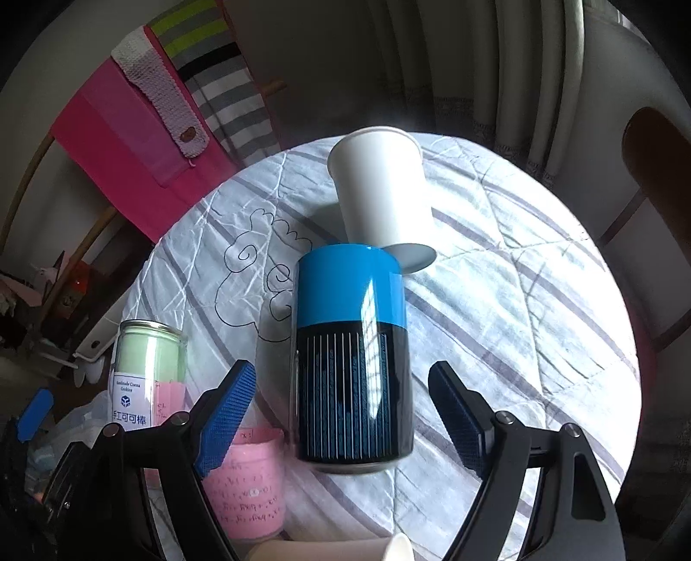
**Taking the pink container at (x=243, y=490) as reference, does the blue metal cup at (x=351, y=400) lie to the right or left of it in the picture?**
right

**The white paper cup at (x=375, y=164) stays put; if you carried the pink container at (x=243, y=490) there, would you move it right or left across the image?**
right

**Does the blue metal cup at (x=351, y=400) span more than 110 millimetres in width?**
no

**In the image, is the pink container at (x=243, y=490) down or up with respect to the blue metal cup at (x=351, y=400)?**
down

